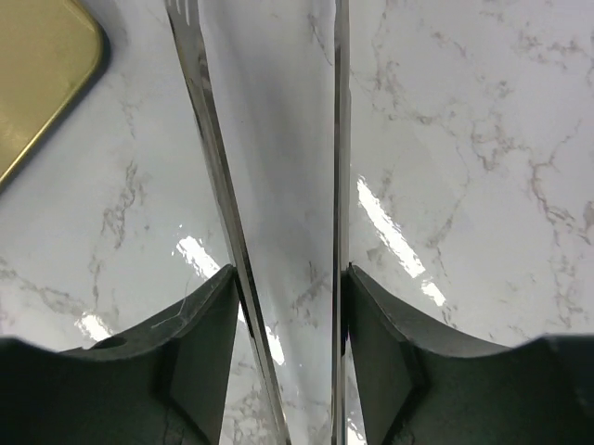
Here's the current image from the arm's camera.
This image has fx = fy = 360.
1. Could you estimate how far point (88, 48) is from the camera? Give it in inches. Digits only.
5.7
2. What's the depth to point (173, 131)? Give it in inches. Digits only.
6.1
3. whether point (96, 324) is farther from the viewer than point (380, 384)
Yes
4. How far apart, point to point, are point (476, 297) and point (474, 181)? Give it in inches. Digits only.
2.1
